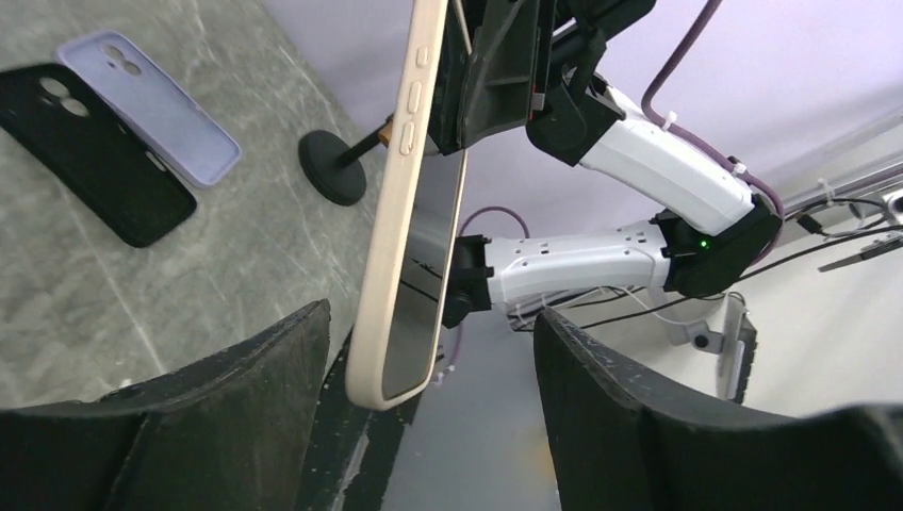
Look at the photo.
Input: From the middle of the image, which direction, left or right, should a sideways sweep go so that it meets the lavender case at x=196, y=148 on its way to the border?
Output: left
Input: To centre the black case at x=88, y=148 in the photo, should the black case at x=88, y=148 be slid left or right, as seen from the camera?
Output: right
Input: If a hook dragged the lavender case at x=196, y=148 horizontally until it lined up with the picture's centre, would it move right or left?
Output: right
